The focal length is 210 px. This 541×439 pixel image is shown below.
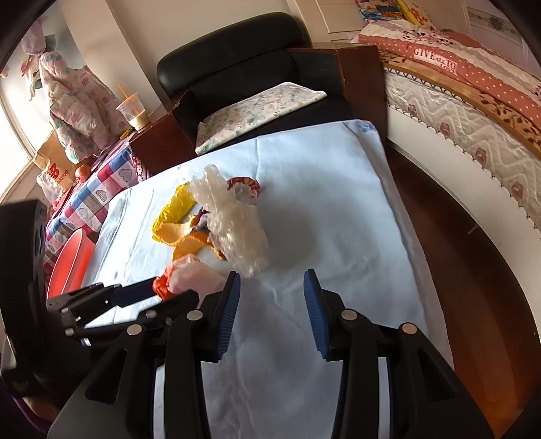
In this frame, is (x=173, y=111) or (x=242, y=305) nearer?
(x=242, y=305)

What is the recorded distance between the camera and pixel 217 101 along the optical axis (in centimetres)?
88.6

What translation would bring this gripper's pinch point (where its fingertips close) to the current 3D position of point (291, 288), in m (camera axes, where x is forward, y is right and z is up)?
(0.035, 0.016, -0.017)

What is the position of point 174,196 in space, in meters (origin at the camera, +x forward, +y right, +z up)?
(0.263, -0.133, 0.036)

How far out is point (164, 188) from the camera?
33.4cm

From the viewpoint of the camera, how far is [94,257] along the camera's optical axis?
294mm

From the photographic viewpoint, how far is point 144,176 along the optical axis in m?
0.608

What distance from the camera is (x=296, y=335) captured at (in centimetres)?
13.9

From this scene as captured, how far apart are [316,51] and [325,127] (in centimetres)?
60.6

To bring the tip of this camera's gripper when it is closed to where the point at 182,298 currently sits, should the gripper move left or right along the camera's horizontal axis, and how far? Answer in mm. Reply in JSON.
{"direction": "left", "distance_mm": 69}

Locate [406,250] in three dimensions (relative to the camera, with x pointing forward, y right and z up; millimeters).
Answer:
(138, 106, -22)

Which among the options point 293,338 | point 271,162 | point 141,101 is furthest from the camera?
point 141,101

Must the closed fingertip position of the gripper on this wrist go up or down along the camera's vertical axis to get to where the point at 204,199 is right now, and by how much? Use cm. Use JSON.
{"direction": "up", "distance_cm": 5.7}

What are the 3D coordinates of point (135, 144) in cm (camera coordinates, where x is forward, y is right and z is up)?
(52.9, -43.3, 24.9)

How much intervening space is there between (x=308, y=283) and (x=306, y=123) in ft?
2.045

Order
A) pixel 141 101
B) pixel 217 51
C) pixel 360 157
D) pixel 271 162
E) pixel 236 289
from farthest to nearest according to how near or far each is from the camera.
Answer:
1. pixel 141 101
2. pixel 217 51
3. pixel 271 162
4. pixel 360 157
5. pixel 236 289

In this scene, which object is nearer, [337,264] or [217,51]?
[337,264]

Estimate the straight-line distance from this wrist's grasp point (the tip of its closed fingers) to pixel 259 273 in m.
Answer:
0.055

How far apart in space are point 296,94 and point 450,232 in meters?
0.765

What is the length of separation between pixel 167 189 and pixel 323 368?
0.345 m

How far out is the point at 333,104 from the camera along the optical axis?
0.608 m

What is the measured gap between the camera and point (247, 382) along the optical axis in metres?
0.124

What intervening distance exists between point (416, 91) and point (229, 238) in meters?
0.758

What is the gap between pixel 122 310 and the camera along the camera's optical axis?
0.207m

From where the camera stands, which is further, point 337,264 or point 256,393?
point 337,264

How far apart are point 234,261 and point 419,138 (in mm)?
796

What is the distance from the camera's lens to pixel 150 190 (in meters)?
0.346
